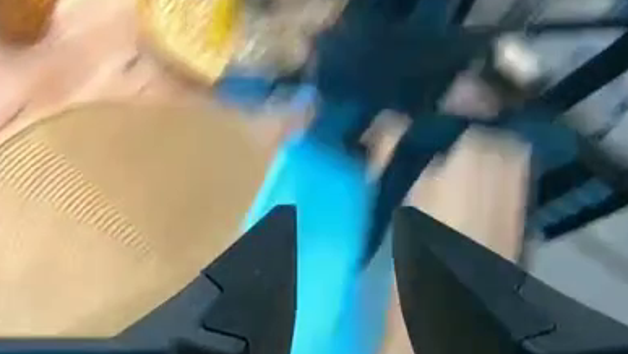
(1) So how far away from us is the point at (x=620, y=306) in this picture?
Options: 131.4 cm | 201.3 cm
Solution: 201.3 cm
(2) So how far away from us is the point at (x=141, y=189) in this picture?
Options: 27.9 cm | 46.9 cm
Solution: 46.9 cm
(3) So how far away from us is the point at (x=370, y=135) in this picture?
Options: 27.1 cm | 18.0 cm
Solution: 27.1 cm
